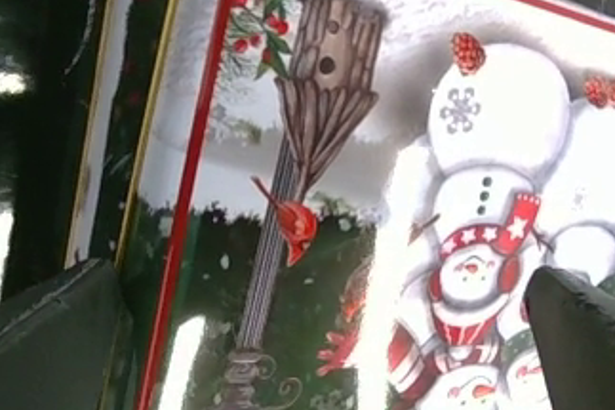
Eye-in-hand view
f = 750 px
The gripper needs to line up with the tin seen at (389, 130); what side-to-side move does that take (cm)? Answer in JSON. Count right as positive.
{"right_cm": 1.3}

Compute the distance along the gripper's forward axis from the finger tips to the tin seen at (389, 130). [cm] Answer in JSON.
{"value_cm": 2.9}

